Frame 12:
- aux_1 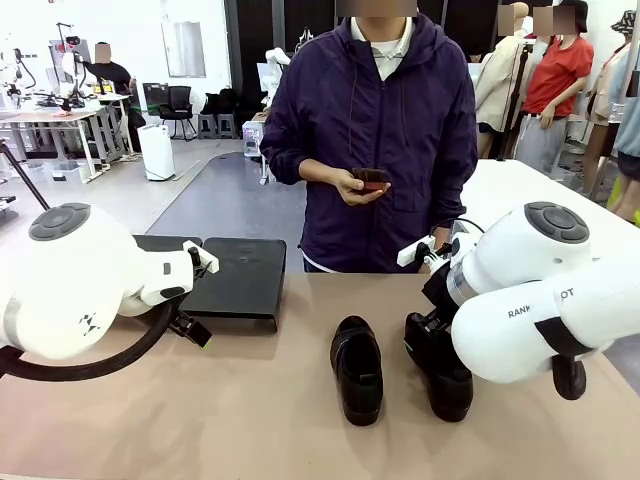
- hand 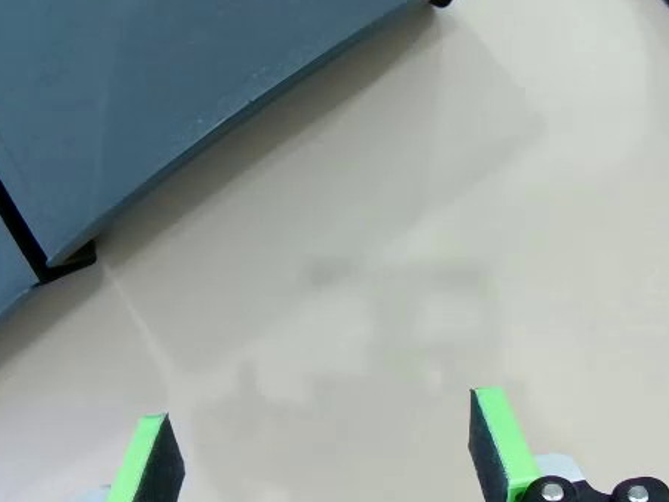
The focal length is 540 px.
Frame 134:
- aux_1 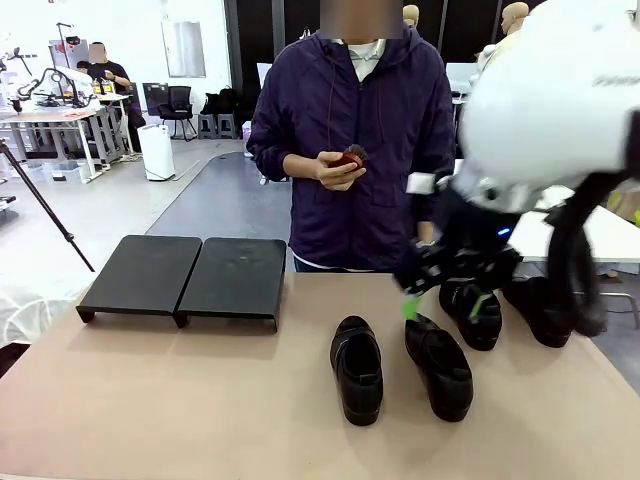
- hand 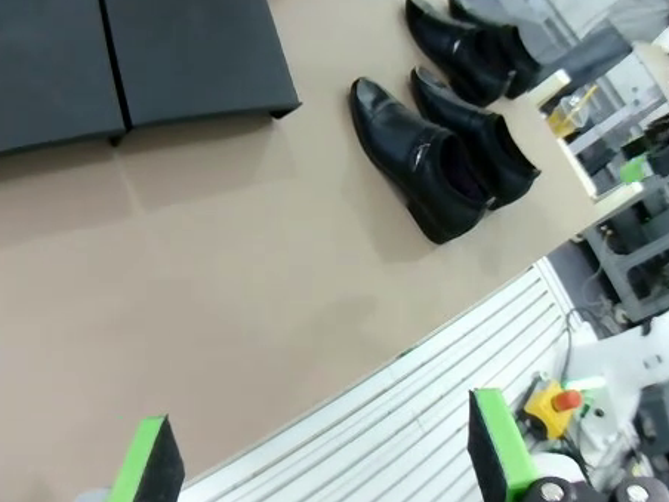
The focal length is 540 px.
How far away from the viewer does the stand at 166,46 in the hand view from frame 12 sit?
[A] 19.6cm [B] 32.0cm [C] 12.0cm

A

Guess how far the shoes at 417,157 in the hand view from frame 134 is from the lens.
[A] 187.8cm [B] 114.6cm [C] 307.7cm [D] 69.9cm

D

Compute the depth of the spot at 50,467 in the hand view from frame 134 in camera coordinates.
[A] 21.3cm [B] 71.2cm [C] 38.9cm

C

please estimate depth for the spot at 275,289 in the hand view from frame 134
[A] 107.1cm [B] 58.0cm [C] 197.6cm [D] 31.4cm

B

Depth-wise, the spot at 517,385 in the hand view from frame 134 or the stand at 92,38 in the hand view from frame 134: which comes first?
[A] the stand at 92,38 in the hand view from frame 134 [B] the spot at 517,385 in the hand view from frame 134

A

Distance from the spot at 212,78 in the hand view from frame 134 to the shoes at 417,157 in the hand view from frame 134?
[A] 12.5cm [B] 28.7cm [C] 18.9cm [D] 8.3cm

B

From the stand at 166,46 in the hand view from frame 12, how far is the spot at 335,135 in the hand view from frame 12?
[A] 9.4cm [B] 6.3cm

A

